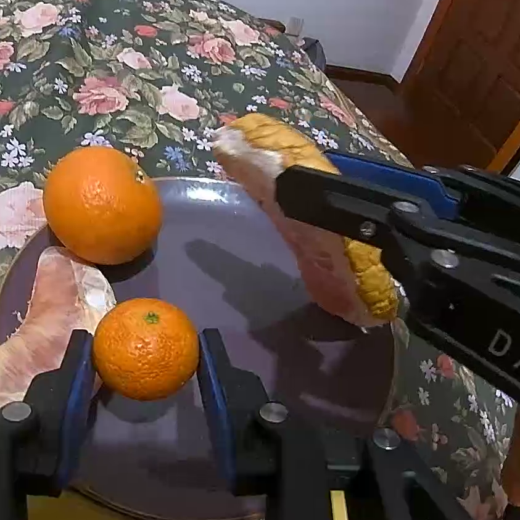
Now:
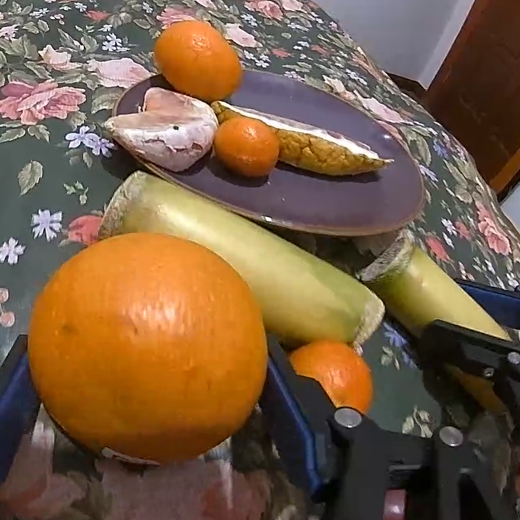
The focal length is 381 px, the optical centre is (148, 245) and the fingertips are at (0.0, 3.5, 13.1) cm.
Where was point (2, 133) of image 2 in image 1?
out of view
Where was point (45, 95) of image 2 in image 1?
out of view
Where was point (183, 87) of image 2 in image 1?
[82, 253]
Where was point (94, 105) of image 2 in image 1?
out of view
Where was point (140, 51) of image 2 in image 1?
[46, 164]
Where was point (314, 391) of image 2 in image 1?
out of view
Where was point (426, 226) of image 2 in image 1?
[396, 402]
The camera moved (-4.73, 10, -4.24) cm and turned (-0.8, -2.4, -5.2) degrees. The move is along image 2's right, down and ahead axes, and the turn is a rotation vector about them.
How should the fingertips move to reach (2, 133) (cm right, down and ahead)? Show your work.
Match in image 1: out of view, so can't triangulate
Depth by eye ≈ 19.1 cm
Right of the camera ≈ -8.0 cm
Down from the camera ≈ -6.1 cm
Offset = (right, down, depth) - fingertips = (-8.0, -6.1, 19.1) - (0.0, 3.5, 13.1) = (-8.0, -9.6, 6.0) cm
Between the fingers? no
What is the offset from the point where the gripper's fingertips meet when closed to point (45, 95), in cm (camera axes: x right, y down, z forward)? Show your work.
Match in image 1: out of view, so can't triangulate
Depth by eye ≈ 22.7 cm
Right of the camera ≈ -6.7 cm
Down from the camera ≈ -9.7 cm
Offset = (right, down, depth) - fingertips = (-6.7, -9.7, 22.7) - (0.0, 3.5, 13.1) = (-6.7, -13.2, 9.6) cm
Between the fingers? no
